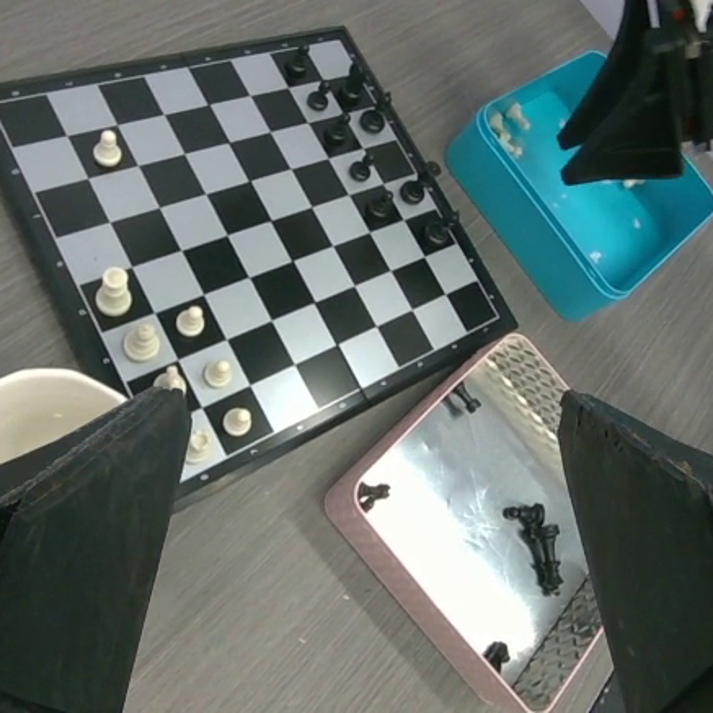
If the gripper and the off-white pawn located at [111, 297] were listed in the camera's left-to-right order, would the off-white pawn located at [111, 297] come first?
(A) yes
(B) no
A
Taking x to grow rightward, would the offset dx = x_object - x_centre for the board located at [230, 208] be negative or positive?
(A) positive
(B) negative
B
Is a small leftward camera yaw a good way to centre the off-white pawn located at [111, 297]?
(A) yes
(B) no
A
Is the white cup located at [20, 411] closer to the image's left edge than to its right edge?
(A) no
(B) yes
B
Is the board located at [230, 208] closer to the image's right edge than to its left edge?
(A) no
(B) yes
A
